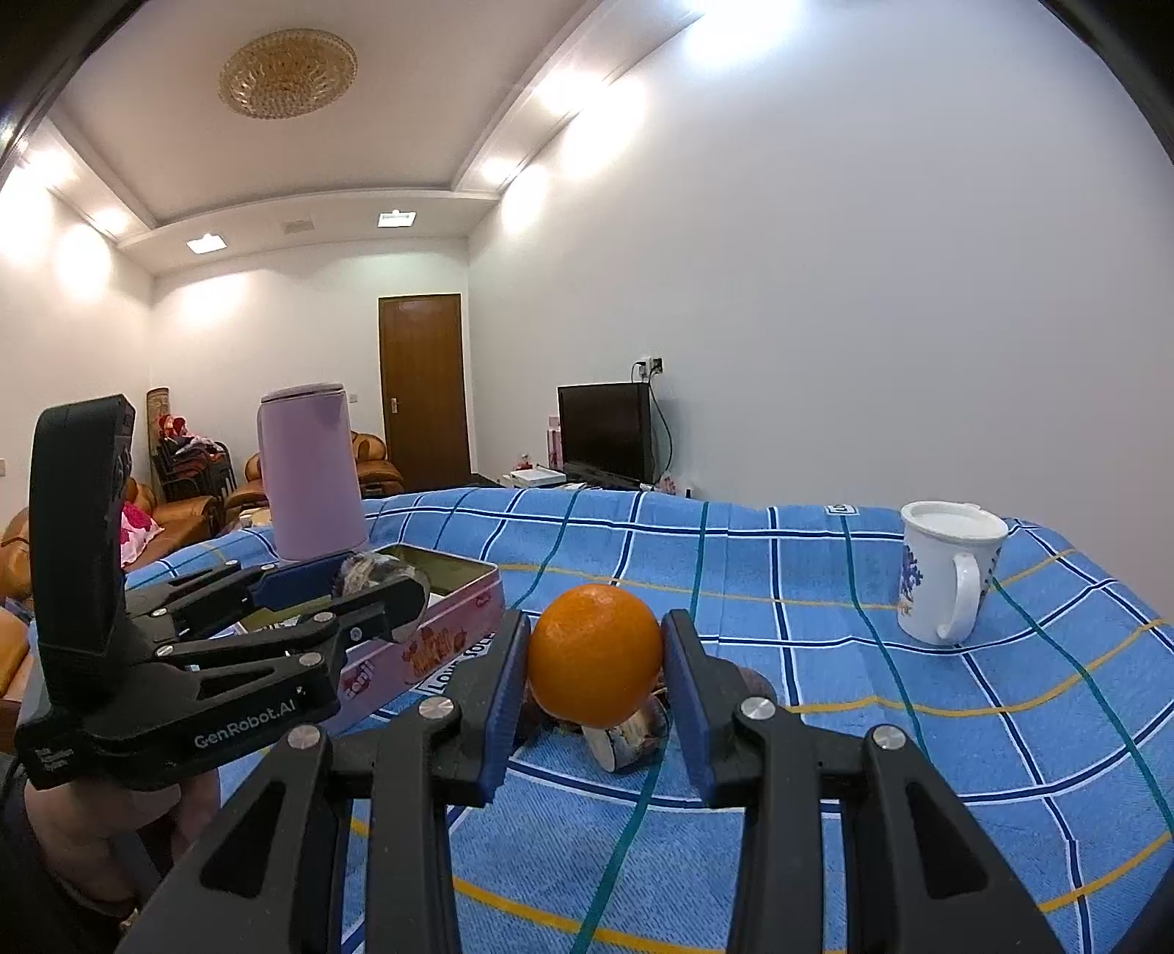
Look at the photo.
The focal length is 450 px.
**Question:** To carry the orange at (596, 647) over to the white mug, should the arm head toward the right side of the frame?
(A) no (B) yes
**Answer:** B

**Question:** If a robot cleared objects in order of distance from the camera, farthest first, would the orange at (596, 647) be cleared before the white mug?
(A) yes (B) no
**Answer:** B

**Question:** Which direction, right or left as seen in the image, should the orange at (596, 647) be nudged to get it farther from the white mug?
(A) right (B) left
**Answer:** B

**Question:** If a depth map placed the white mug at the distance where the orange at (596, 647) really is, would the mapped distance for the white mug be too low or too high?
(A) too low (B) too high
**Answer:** A

